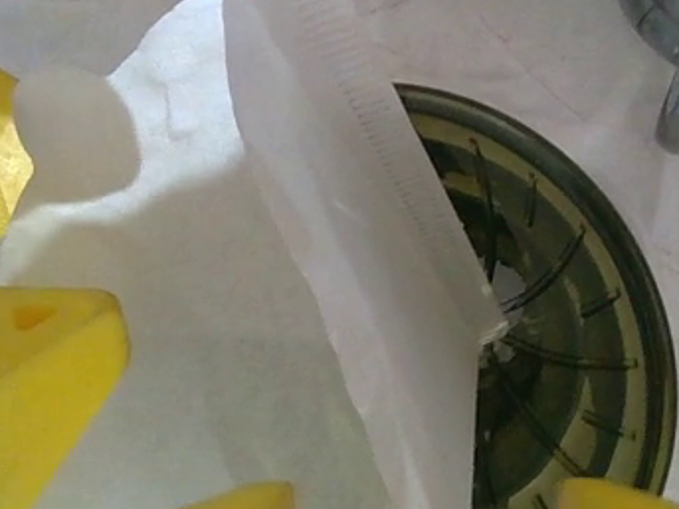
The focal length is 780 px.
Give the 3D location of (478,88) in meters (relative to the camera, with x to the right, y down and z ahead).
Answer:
(0.055, -0.065, 0.300)

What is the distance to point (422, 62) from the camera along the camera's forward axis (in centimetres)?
30.8

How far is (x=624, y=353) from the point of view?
0.424 ft

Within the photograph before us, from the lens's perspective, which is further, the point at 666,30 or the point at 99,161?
the point at 666,30

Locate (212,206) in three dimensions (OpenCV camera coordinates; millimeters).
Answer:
(-20, -8, 130)

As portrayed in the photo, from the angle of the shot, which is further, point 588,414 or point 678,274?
point 678,274

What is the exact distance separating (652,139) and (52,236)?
21.8 cm

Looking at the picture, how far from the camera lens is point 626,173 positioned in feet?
0.921

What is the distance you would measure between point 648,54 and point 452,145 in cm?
17.5

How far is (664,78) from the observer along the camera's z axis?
0.274 metres

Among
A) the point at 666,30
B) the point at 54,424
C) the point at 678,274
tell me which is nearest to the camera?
the point at 54,424

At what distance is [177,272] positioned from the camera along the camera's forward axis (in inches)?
5.31

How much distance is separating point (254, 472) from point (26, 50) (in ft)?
1.009

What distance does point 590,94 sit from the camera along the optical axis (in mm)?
284

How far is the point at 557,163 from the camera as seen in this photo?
126mm

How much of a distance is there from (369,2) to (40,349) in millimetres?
244

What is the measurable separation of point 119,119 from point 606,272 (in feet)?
0.286

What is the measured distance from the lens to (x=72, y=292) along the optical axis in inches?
4.64

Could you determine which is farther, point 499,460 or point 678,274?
point 678,274

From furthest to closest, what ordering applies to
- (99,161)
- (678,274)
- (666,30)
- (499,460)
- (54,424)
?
1. (678,274)
2. (666,30)
3. (499,460)
4. (99,161)
5. (54,424)

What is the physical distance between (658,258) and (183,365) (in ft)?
0.662

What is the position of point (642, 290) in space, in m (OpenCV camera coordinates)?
(0.050, 0.006, 0.123)

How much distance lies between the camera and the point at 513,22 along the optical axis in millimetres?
294
